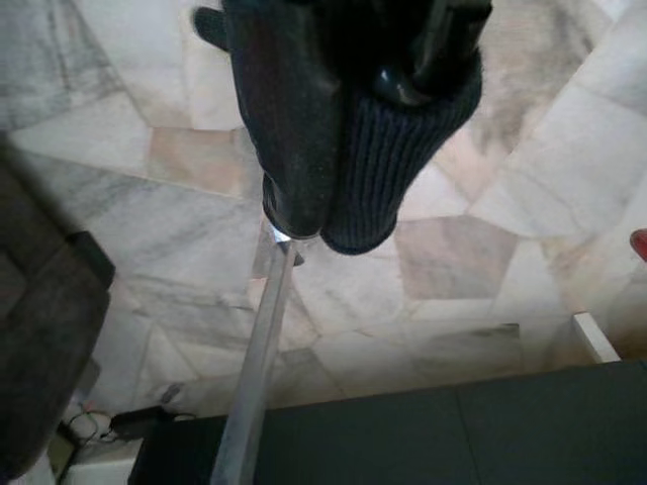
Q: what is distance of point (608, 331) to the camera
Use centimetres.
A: 104.7 cm.
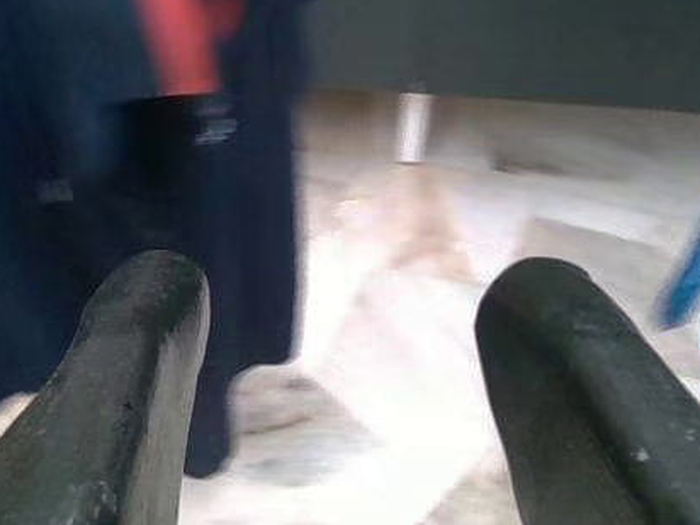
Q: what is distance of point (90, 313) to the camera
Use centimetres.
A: 8.4 cm.
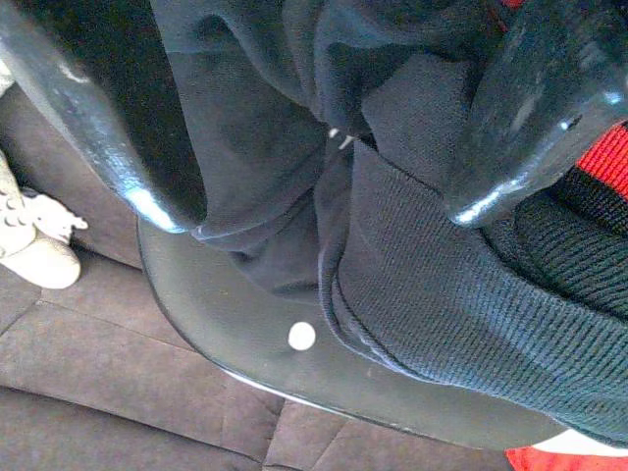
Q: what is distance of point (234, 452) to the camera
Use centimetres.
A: 82.8 cm.
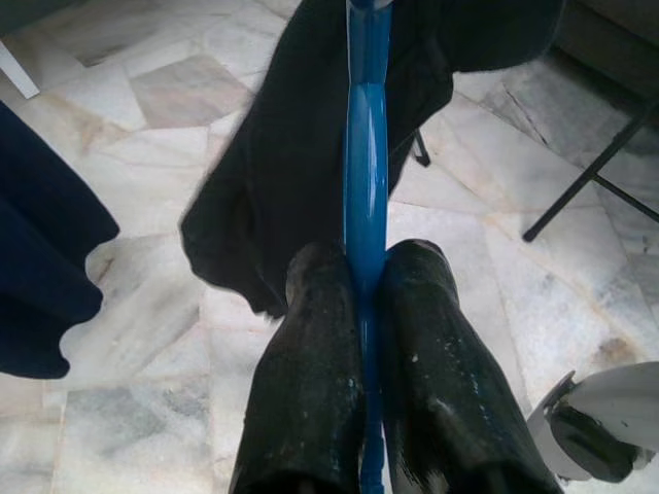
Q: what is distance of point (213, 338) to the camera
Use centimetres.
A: 78.6 cm.
